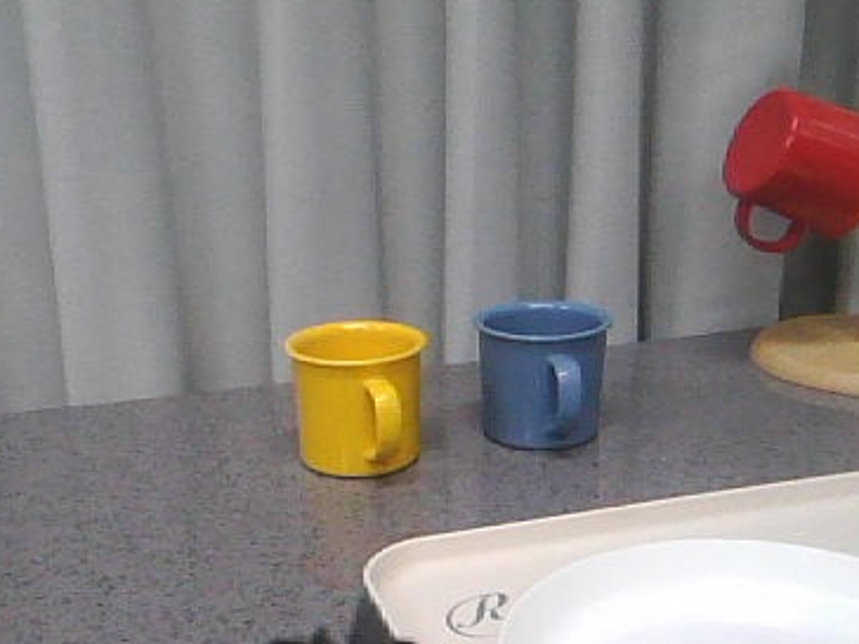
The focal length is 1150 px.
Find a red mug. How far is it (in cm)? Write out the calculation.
Pixel: (808, 159)
Edges: (783, 251), (828, 102)
Apparent size = √((828 - 783)² + (251 - 102)²) = 156 px
True size ≈ 8.9 cm
Depth = focal length · true size / apparent size = 1150 · 8.9 / 156 = 65.6 cm
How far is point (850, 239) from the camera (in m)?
0.852
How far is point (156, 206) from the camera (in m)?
0.742
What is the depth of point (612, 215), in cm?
81.2
